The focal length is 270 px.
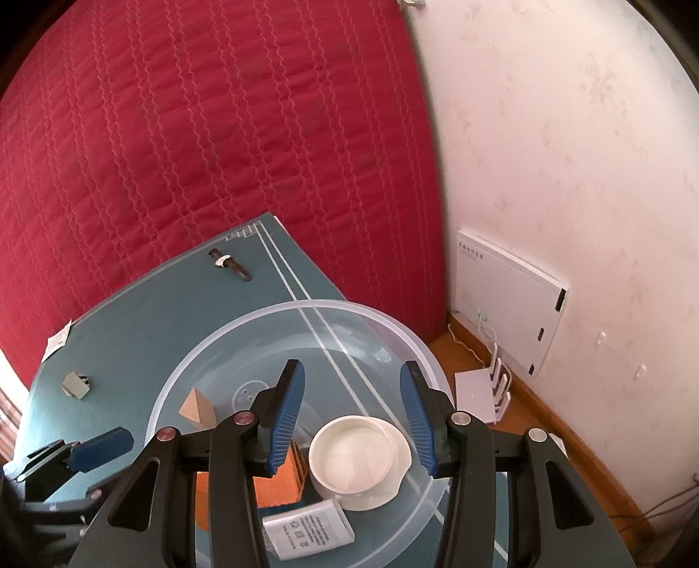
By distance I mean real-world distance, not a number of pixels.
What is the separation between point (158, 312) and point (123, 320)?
10.9cm

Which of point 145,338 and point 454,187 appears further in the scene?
point 454,187

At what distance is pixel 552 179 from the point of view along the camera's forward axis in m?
0.411

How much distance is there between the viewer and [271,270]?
1.208 feet

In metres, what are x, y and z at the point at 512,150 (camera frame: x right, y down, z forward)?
(0.377, -0.337, 0.473)

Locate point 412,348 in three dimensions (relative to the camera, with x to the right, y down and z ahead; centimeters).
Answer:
(4.3, 3.5, 17.8)

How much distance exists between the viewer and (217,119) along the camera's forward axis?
439mm

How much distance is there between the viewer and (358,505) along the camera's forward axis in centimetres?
12.3

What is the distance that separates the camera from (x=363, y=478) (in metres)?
0.124

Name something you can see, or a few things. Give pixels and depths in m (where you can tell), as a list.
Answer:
- bowl (245, 323): 0.234 m
- paper slip (59, 343)
- white sachet (308, 528)
- white dish (358, 458): 0.138 m

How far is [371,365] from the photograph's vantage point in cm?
21.0

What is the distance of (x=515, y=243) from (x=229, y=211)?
0.712m

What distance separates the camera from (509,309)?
69.5cm

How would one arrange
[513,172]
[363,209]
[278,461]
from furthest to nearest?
[363,209] > [513,172] > [278,461]

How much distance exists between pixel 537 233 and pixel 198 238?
0.799 meters

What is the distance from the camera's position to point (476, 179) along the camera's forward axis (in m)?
0.628

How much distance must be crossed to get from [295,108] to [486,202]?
540 mm

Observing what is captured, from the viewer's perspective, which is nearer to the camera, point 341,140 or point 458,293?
point 341,140
